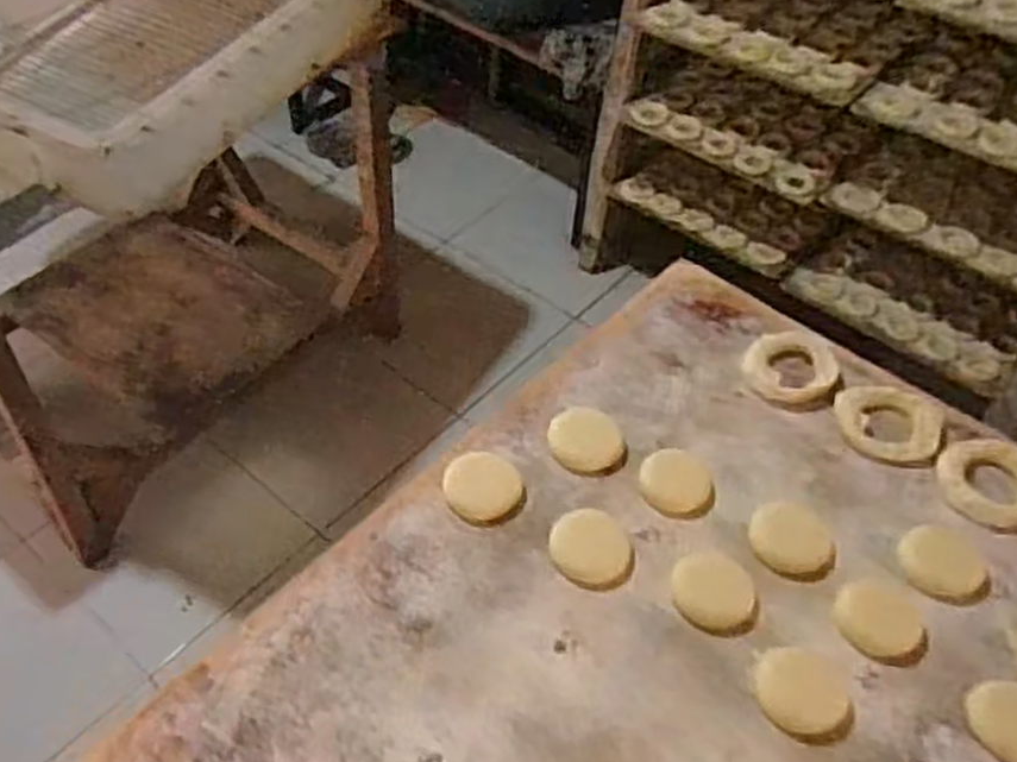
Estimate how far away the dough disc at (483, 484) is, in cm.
62.6
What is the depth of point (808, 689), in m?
0.53
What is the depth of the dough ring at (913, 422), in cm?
65.4
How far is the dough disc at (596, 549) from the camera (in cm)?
59.5
